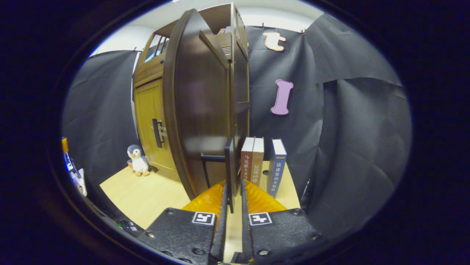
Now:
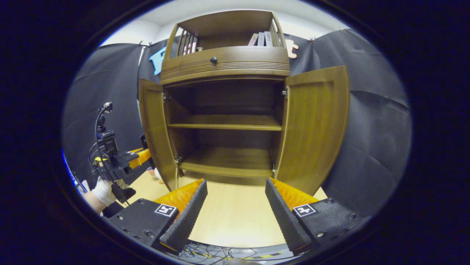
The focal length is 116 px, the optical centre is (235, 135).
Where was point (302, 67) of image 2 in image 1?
[291, 59]
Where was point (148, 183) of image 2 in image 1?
[129, 175]
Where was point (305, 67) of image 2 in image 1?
[295, 59]
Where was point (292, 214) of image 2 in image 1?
on the gripper
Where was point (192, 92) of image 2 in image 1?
hidden
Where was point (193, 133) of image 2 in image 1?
hidden
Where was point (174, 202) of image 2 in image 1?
on the gripper
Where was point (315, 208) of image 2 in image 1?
on the gripper
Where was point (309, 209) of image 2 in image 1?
on the gripper
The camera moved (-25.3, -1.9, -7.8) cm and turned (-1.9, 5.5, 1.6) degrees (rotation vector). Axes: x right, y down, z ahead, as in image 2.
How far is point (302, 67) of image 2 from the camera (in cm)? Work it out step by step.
Match in image 1: (291, 59)
Lens distortion: too large to triangulate
Depth ≈ 77.6 cm
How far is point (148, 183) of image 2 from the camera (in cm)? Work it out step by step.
Match in image 1: (129, 175)
Lens distortion: too large to triangulate
Depth ≈ 55.0 cm
